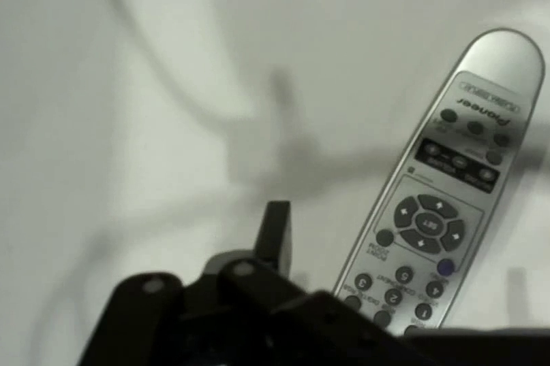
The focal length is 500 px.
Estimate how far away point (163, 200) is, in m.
0.242
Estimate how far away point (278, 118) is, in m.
0.238
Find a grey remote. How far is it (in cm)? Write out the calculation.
Pixel: (441, 194)
Opposite edges: (401, 155), (498, 203)
Size in the image = √((498 − 401)² + (203 − 155)²) = 108 px
Physical size ≈ 4.5 cm
Depth = focal length × physical size ÷ size in the image = 500 × 4.5 ÷ 108 = 20.8 cm
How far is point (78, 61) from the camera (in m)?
0.251
